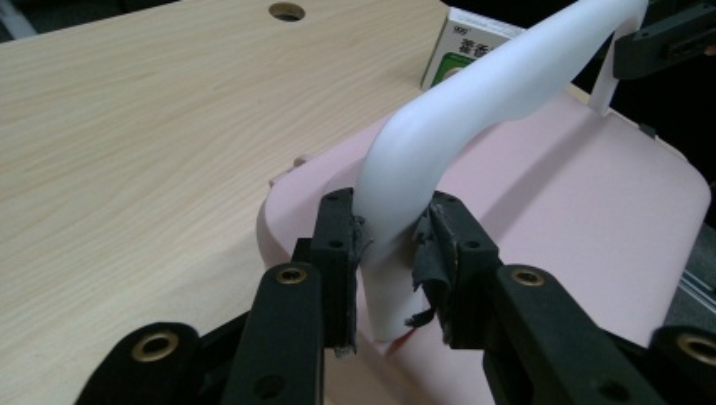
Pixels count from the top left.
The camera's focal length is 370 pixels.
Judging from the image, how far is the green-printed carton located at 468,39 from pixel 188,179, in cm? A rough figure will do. About 32 centimetres
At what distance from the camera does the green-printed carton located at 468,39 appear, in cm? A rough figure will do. About 39 centimetres
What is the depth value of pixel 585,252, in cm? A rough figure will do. About 16 centimetres
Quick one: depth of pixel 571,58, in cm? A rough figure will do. About 12 centimetres
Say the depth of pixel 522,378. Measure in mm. About 67 millimetres
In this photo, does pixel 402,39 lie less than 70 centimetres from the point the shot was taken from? Yes
